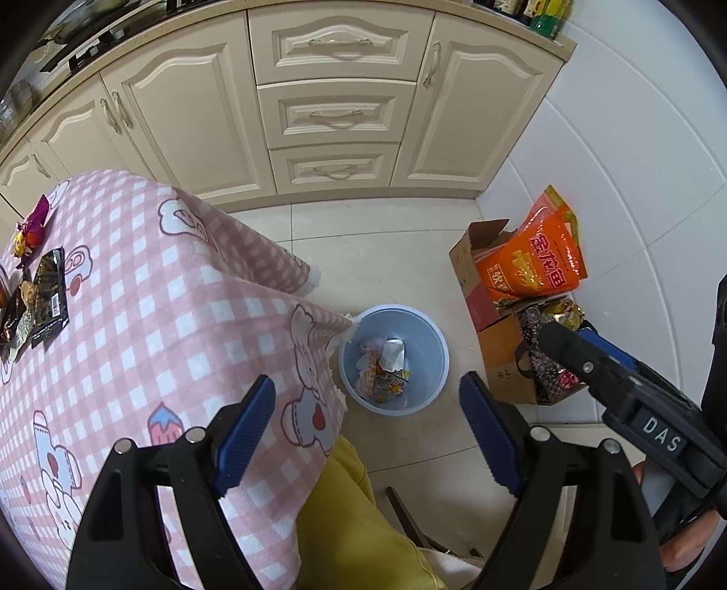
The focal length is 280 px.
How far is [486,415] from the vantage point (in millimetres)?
84

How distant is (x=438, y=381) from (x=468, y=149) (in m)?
0.749

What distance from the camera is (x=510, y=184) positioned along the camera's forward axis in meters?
0.850

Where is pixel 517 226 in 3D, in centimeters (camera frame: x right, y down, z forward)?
(53.8, -27.5, 86.5)

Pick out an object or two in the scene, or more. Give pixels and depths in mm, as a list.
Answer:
- blue bin [425, 336]: 671 mm

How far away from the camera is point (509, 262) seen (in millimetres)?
754

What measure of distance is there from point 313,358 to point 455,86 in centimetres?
75.7

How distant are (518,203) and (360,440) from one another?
943 mm

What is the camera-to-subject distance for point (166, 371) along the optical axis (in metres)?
0.119

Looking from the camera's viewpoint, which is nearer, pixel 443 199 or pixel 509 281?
pixel 509 281

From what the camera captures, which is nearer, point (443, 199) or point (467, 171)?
point (467, 171)

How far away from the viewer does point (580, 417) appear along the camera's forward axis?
0.600 metres

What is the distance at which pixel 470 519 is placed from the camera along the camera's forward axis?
69.5cm

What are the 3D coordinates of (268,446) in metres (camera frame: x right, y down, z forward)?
(-0.050, 0.074, 0.125)

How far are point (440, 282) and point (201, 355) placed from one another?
0.907m

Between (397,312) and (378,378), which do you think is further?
(378,378)

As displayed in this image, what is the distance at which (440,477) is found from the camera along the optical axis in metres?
0.742

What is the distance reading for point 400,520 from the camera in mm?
524
